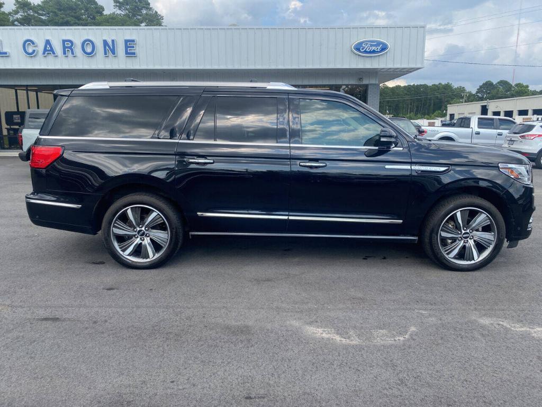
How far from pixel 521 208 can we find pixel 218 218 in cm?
334

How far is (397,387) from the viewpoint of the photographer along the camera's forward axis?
2840 mm

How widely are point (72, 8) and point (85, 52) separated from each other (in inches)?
2522

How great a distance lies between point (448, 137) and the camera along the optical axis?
18.6 meters

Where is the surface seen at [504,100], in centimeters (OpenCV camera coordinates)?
(3476, -1535, 6500)

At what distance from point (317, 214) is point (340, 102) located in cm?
129

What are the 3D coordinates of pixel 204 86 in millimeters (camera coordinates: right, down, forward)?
(-762, -1334, 4961)

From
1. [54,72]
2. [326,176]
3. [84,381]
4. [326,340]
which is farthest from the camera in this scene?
[54,72]

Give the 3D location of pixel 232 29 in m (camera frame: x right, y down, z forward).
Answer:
(-1.66, -7.44, 18.66)

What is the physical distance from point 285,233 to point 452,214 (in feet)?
6.12

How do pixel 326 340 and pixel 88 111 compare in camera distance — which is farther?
pixel 88 111

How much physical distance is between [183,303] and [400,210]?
99.0 inches

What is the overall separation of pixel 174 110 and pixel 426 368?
3.58 m

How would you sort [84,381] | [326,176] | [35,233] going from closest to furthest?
[84,381] < [326,176] < [35,233]

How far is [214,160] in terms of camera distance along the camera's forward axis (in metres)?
4.74

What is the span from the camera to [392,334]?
138 inches

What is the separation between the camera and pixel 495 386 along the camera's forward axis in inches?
112

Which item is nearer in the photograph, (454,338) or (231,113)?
(454,338)

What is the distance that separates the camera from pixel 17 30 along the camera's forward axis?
1842 centimetres

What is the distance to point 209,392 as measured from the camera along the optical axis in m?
2.79

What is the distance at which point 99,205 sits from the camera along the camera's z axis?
494 centimetres

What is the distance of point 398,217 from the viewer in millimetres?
4832
